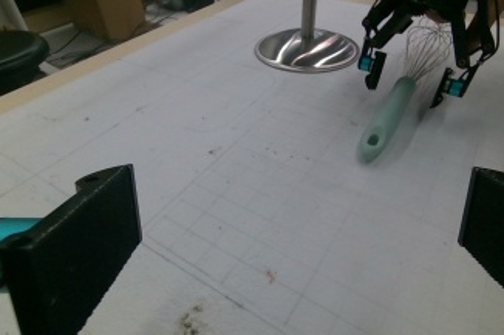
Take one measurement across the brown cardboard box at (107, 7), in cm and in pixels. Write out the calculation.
True size ~ 48.0 cm
Opposite edges: (67, 7), (141, 7)
Apparent size = 141 - 67 = 74 px
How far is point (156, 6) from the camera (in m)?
2.38
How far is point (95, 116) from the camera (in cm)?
36.4
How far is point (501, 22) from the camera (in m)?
0.56
